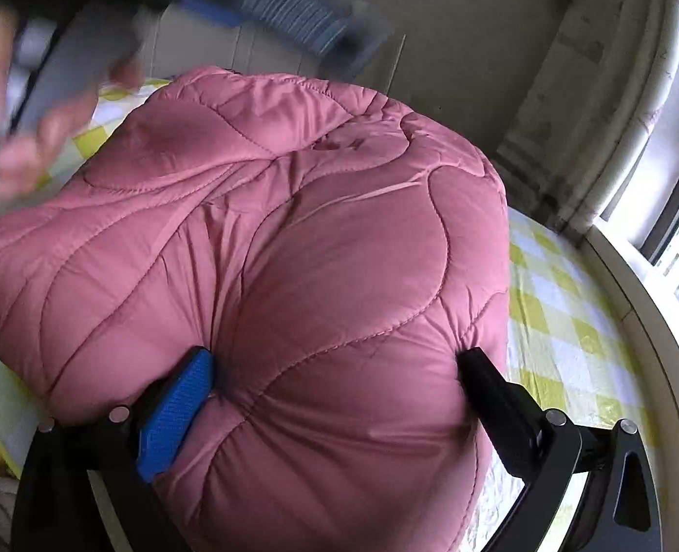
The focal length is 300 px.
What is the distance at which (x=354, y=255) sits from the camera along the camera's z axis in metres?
0.118

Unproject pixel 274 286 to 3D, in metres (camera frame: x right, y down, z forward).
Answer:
(-0.026, 0.004, 0.117)

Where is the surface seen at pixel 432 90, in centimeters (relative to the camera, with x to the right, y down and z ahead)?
(43.7, -86.6, 117.3)

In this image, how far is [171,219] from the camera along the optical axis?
4.76 inches

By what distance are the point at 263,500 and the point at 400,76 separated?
1.525 m

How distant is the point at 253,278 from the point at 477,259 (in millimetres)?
101

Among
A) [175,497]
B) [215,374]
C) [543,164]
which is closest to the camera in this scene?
[175,497]

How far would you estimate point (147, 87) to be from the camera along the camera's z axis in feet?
1.473

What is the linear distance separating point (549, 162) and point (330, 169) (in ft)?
2.953

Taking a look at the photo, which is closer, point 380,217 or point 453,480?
point 453,480

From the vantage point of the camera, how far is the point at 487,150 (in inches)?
49.12

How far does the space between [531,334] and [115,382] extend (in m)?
0.357

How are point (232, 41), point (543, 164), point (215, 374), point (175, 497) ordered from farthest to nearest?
point (232, 41) > point (543, 164) > point (215, 374) > point (175, 497)

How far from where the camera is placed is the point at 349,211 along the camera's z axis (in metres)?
0.132

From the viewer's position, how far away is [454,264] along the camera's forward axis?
0.124 m

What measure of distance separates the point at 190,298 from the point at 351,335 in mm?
69

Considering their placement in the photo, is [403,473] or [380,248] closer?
[403,473]

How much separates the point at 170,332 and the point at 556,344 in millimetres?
374

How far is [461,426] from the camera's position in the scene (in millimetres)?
89

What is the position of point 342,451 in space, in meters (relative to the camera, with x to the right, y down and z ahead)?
(0.001, 0.055, 0.083)

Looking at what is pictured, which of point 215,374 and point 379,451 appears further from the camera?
point 215,374

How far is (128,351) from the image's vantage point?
0.090 meters

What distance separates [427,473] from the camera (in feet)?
0.252
